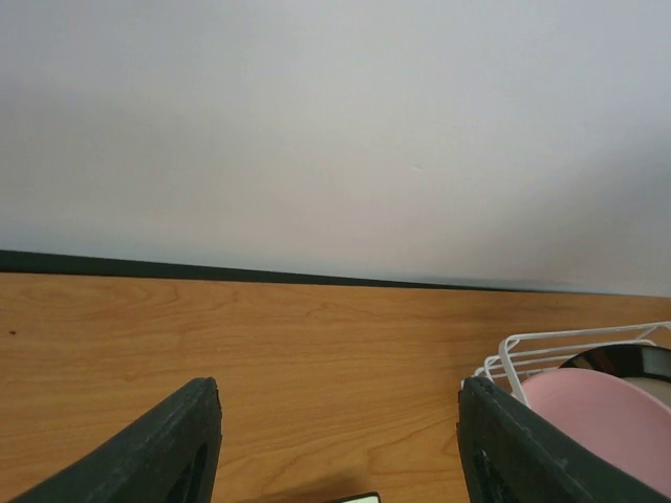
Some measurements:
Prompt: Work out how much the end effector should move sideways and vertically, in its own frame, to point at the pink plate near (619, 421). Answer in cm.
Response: right: 24 centimetres, then down: 20 centimetres

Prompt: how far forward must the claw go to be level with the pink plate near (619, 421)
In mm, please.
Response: 186 millimetres

